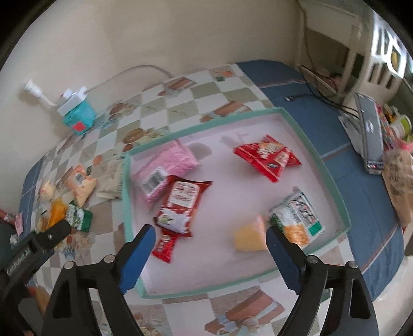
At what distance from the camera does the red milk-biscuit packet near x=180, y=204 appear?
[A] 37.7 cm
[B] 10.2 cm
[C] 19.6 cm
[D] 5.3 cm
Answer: C
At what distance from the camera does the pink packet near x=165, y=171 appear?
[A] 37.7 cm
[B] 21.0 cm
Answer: B
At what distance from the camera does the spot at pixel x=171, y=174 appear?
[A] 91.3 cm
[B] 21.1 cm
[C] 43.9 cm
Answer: B
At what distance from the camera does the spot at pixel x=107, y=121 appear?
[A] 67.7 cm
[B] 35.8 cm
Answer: B
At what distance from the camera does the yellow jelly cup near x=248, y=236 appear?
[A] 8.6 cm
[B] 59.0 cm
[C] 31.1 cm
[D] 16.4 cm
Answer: D
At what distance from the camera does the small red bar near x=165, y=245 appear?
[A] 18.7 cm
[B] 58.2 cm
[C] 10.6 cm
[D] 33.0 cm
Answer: A
